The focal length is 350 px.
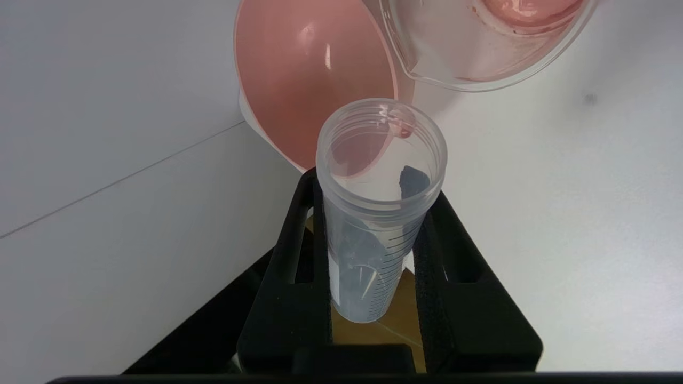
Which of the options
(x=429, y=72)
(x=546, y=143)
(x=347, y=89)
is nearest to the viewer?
(x=546, y=143)

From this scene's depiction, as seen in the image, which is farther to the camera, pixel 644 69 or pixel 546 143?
pixel 546 143

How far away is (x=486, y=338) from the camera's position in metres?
0.07

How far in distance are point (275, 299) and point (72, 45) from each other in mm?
274

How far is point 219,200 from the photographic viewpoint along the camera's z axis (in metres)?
0.53

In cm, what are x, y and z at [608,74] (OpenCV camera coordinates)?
(15.6, -6.6, 19.7)

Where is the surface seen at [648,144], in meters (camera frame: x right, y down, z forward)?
(0.184, -0.027, 0.201)

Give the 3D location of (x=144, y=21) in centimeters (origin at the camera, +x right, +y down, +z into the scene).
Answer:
(-15.3, -13.3, 26.9)

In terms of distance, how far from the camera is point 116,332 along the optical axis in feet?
1.55

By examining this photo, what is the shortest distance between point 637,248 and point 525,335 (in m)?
0.24

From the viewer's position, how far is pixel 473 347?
0.06m

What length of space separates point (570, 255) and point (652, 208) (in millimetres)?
65

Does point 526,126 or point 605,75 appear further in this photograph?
point 526,126

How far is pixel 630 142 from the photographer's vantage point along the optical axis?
206 mm

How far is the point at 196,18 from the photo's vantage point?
1.000 feet

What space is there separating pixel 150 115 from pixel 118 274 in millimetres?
223

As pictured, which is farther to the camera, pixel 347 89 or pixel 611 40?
pixel 347 89

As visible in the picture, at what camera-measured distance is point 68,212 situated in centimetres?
33.0

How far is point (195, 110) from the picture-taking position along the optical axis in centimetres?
38.1

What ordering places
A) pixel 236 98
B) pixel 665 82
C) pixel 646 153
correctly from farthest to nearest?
1. pixel 236 98
2. pixel 646 153
3. pixel 665 82

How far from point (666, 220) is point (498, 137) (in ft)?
0.37

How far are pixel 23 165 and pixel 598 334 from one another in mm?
488

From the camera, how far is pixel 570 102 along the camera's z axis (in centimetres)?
21.5
